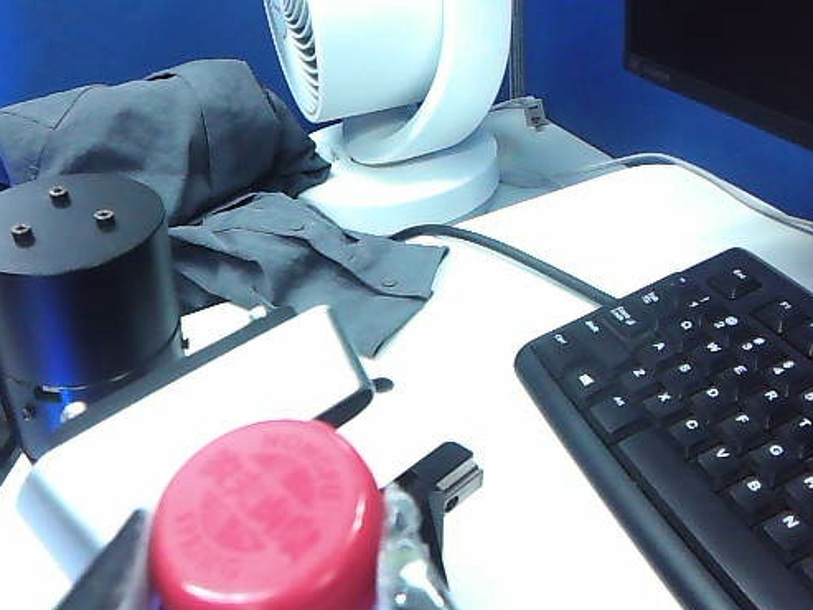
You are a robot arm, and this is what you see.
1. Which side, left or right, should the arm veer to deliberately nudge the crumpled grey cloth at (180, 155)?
Left.
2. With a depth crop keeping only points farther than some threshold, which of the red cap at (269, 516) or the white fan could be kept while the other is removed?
The white fan.
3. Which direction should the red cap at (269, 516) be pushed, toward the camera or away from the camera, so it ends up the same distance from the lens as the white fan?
Away from the camera.
